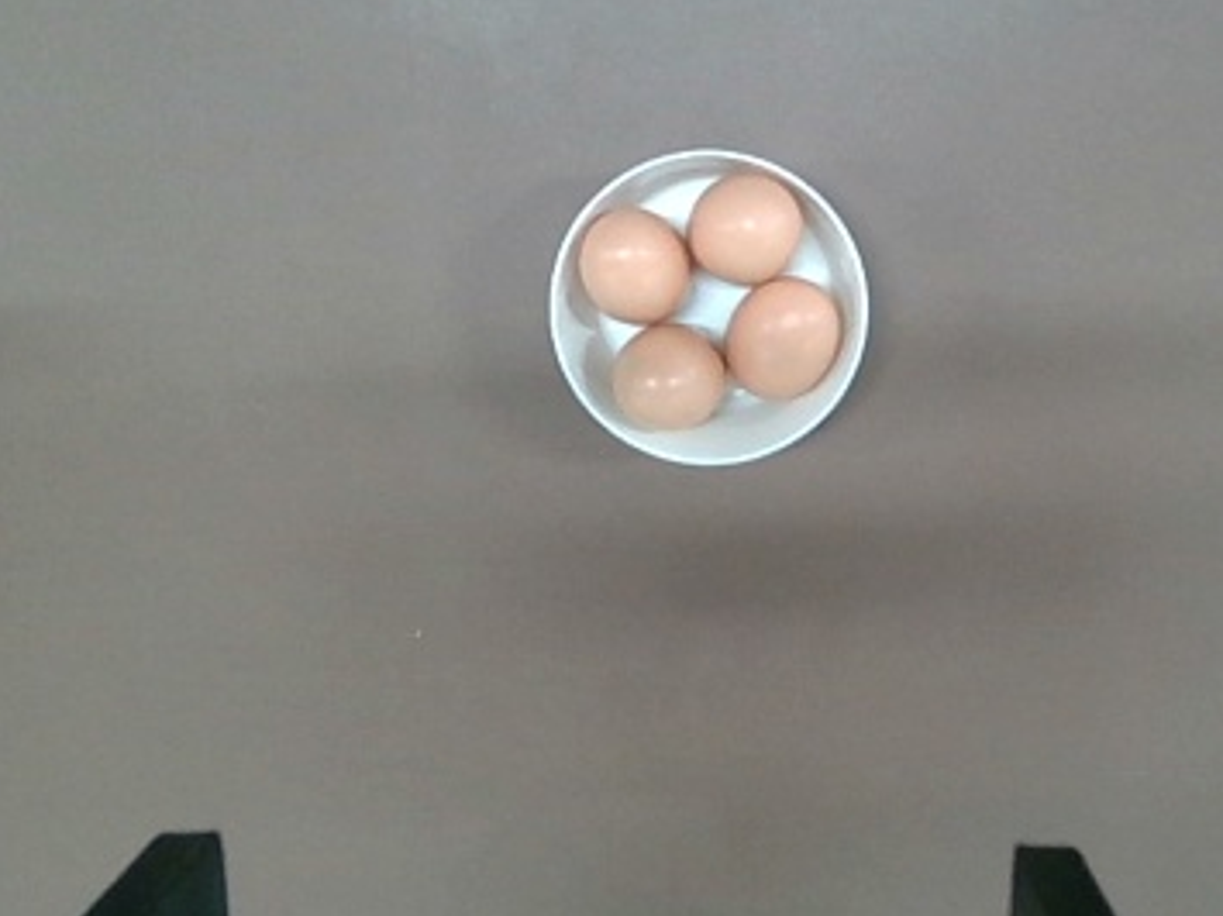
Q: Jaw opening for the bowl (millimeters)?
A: Approximately 120 millimetres
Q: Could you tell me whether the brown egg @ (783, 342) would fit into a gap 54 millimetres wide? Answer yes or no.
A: Yes
